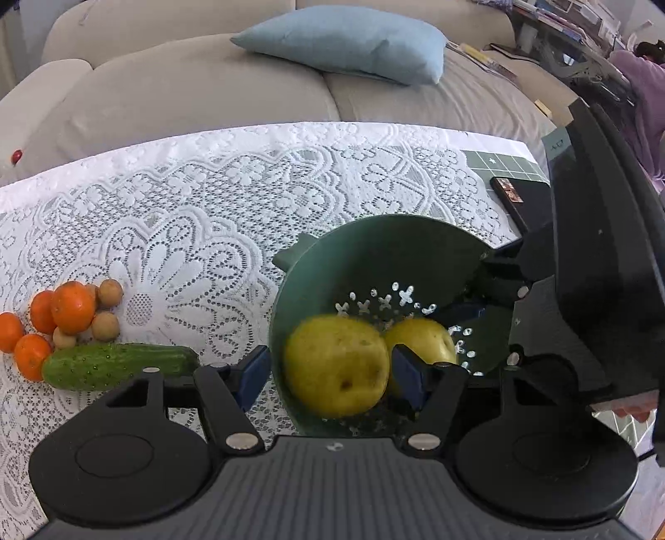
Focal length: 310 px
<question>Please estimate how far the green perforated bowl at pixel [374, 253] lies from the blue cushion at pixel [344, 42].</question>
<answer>50.6 centimeters</answer>
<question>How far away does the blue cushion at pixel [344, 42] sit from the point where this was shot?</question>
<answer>48.3 centimeters</answer>
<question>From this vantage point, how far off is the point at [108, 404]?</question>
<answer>6.4 centimeters</answer>
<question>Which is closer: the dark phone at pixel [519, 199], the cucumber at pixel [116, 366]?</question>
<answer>the cucumber</answer>
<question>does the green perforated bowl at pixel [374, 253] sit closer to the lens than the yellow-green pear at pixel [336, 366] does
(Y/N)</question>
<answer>N</answer>
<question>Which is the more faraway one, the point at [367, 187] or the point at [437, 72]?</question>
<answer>the point at [437, 72]</answer>
